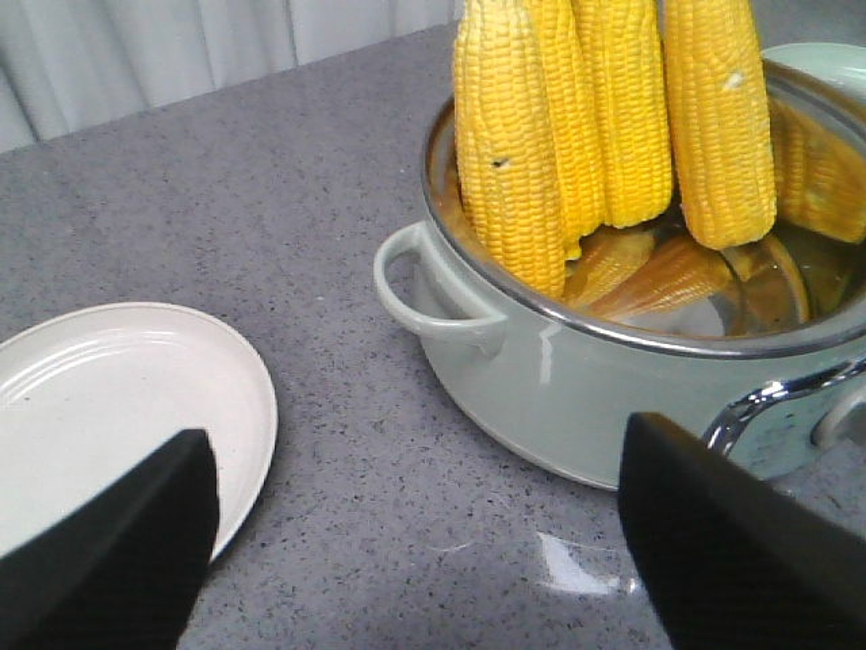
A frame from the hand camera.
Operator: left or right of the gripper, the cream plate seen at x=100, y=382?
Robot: Easy: left.
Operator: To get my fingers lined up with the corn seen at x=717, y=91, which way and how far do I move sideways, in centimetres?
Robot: Roughly 16.0 centimetres right for the corn seen at x=717, y=91.
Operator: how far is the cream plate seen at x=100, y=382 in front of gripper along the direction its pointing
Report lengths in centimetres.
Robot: 25.7 centimetres along the approach axis.
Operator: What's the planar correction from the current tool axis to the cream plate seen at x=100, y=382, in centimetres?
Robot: The alignment correction needed for the cream plate seen at x=100, y=382 in the gripper frame is 18.2 centimetres left and 12.5 centimetres down.
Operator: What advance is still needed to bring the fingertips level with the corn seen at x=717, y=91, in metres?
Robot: About 0.255 metres, forward only.
